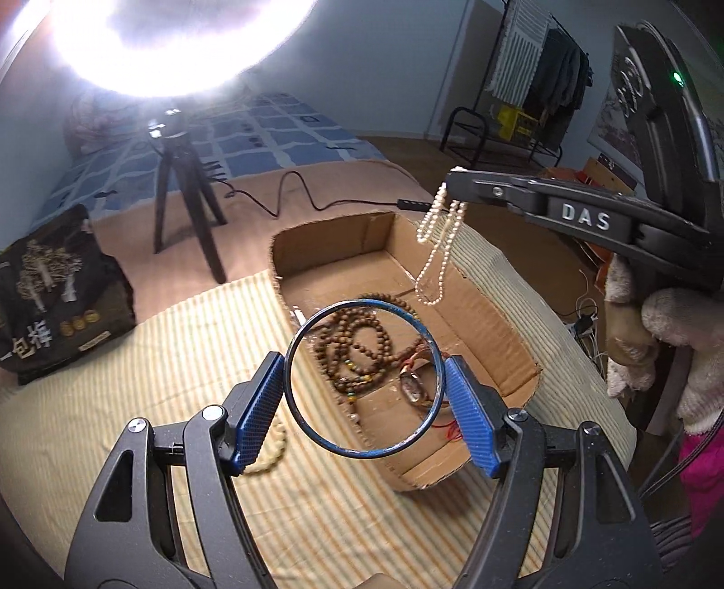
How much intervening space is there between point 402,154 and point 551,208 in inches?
66.77

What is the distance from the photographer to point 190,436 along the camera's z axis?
58 mm

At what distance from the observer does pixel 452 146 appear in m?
1.811

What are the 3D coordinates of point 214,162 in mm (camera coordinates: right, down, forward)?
(-331, -276, 517)

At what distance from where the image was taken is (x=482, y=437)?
0.068 m

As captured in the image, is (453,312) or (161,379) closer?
(161,379)

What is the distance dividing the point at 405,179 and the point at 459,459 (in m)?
0.536

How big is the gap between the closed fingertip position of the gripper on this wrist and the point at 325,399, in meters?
0.121

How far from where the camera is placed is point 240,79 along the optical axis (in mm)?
711

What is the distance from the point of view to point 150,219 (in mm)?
347

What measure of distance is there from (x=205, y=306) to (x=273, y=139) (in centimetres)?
56.6

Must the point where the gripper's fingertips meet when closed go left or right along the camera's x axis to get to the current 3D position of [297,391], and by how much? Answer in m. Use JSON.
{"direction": "left", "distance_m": 0.057}

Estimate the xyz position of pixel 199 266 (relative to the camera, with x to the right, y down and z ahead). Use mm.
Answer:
(-205, -25, 308)

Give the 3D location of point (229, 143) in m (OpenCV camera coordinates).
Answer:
(-0.349, -0.373, 0.603)

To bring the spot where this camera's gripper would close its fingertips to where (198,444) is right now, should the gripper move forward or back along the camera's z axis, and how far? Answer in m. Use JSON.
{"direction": "back", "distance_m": 0.074}

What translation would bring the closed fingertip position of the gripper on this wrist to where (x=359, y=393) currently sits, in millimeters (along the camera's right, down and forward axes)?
(-2, 60, 103)

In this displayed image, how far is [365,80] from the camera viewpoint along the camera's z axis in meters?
1.377

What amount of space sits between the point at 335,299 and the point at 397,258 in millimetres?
105

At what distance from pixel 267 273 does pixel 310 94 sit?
1483 millimetres

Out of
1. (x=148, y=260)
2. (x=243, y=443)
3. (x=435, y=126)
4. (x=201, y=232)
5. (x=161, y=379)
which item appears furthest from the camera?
(x=435, y=126)

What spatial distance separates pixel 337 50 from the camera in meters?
1.148

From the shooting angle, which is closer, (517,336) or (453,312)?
(517,336)

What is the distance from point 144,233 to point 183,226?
0.072 metres

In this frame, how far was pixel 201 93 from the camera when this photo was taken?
67.5 centimetres

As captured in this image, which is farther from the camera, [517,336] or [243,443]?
[517,336]

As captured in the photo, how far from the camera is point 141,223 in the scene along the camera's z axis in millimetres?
338

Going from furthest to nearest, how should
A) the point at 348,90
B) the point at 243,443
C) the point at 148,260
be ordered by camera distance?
the point at 348,90 > the point at 148,260 > the point at 243,443
